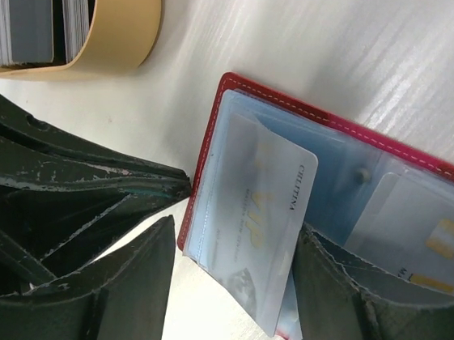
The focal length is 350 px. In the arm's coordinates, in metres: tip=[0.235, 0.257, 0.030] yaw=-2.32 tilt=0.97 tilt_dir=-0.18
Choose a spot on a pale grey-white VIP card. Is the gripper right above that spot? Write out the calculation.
Pale grey-white VIP card: pixel (257, 223)
Spot straight below the gripper: (240, 220)
Error right in the picture ≈ 0.011 m
Error up in the picture ≈ 0.000 m
Picture right, in the arm's axes = (cos(yaw), sin(yaw)) = (cos(-2.32), sin(-2.32)) = (-0.681, -0.732)
Picture up, in the arm's axes = (-sin(yaw), cos(yaw)) = (0.732, -0.681)
Move = error right * picture right + error up * picture up = 0.011 * (-0.681, -0.732) + 0.000 * (0.732, -0.681) = (-0.007, -0.008) m
New position = tip + move = (0.235, 0.257) + (-0.007, -0.008) = (0.228, 0.249) m
Distance to move = sqrt((-0.007)^2 + (-0.008)^2) = 0.011 m
Lined up (within 0.02 m)? 0.011 < 0.02, so yes
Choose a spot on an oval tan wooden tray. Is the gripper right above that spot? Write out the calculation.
Oval tan wooden tray: pixel (129, 29)
Spot straight below the gripper: (240, 220)
Error right in the picture ≈ -0.064 m
Error up in the picture ≈ 0.091 m
Picture right, in the arm's axes = (cos(yaw), sin(yaw)) = (cos(-2.32), sin(-2.32)) = (-0.681, -0.732)
Picture up, in the arm's axes = (-sin(yaw), cos(yaw)) = (0.732, -0.681)
Move = error right * picture right + error up * picture up = -0.064 * (-0.681, -0.732) + 0.091 * (0.732, -0.681) = (0.110, -0.015) m
New position = tip + move = (0.235, 0.257) + (0.110, -0.015) = (0.345, 0.242) m
Distance to move = sqrt(0.110^2 + (-0.015)^2) = 0.111 m
Lined up (within 0.02 m)? 0.111 >= 0.02, so no
